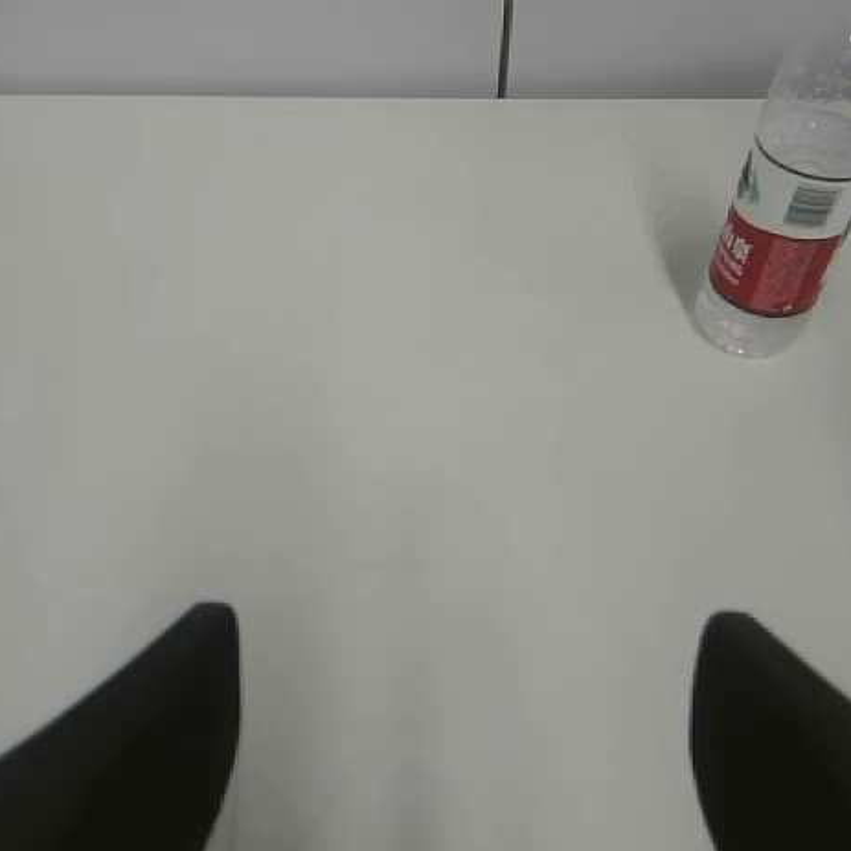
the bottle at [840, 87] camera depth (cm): 40.9
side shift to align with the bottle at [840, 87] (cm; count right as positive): 16.6
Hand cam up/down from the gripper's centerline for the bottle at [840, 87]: up
